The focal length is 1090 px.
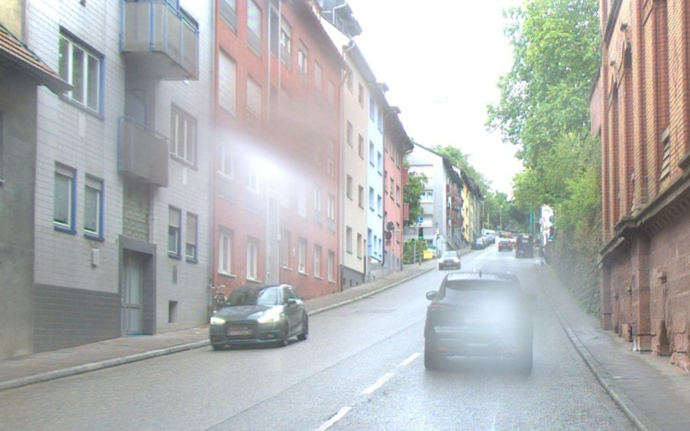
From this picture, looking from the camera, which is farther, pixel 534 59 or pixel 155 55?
pixel 534 59

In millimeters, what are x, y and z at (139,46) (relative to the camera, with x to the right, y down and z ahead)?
(-4881, -3846, 27133)

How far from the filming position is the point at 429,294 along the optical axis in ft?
56.8

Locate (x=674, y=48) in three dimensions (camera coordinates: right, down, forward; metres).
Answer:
(5.43, -2.63, 17.74)

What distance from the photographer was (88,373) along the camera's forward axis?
64.8ft

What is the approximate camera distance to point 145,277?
29.2 m

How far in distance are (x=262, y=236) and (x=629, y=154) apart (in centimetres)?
1882

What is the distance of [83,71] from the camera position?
25.3 m

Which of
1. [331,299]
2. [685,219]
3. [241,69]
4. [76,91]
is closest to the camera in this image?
[685,219]

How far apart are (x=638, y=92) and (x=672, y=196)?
5359 millimetres

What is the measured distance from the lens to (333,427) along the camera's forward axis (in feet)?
36.9

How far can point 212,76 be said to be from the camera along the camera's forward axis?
114 feet

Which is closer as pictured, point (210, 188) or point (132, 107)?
point (132, 107)

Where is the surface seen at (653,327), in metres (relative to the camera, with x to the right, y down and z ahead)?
(5.90, 2.05, 20.37)

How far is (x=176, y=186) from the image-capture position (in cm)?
3096

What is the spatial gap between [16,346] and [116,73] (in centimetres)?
786

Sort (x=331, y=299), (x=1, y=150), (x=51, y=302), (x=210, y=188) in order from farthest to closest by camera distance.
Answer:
(x=331, y=299)
(x=210, y=188)
(x=51, y=302)
(x=1, y=150)

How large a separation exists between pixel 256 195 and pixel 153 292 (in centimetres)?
1136

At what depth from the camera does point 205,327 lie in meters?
32.5

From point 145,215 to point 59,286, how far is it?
5921 mm

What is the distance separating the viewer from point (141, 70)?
94.6 feet

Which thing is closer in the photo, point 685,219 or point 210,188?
point 685,219

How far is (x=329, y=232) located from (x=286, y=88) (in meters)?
10.7
